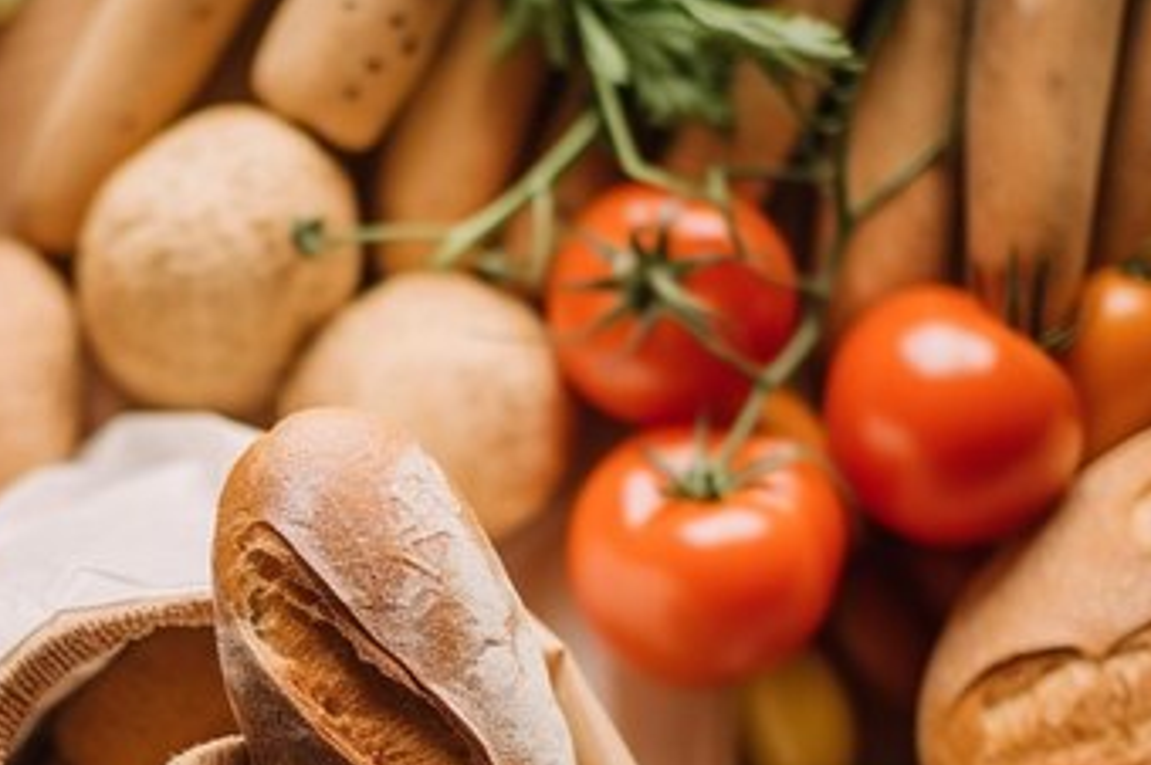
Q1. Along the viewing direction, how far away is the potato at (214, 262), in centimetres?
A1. 62.0 centimetres

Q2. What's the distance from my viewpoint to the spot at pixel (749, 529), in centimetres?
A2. 59.3 centimetres

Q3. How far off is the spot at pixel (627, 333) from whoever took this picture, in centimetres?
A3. 61.4 centimetres

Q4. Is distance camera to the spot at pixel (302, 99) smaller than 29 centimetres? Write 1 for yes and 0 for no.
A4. 0

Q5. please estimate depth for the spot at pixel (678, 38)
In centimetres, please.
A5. 60.2 centimetres

